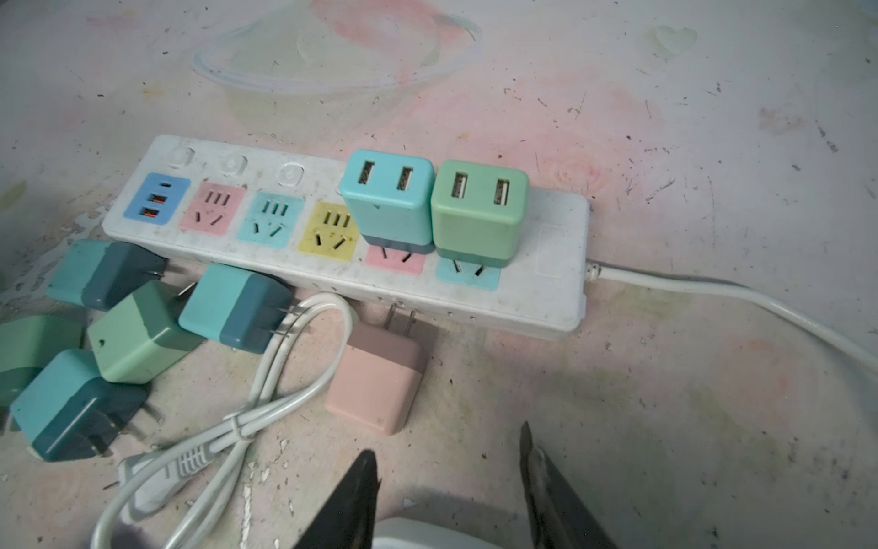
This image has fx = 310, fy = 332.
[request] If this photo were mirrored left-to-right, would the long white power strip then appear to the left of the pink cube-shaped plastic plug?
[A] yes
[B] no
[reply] A
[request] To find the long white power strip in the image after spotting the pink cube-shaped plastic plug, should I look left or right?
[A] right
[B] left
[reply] A
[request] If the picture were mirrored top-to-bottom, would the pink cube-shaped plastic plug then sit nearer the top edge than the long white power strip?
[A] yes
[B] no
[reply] A
